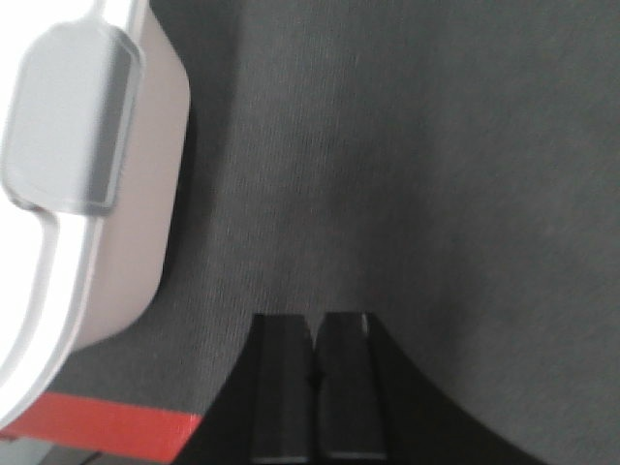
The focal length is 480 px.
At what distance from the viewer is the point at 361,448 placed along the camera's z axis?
73 mm

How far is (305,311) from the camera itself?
0.943 feet

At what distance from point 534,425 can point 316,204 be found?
0.173 m

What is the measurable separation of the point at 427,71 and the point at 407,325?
16.1cm

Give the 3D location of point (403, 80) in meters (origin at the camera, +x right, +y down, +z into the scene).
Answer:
(0.060, -0.086, 0.311)

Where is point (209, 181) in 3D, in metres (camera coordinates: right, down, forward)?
(-0.065, -0.022, 0.312)

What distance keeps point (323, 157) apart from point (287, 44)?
0.084 meters

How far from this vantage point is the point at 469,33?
0.315 metres

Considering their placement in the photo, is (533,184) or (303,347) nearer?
(303,347)

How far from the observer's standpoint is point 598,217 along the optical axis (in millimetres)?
289

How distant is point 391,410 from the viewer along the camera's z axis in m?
0.076

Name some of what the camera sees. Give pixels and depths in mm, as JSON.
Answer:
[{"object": "grey end latch", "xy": [69, 136], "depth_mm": 161}]

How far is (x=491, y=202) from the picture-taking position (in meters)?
0.289

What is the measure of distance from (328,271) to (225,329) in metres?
0.072

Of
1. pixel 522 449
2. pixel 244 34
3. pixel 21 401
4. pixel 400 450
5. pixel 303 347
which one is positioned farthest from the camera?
pixel 244 34

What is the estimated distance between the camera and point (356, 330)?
10.6cm

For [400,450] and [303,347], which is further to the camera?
[303,347]

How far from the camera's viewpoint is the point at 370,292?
11.32 inches
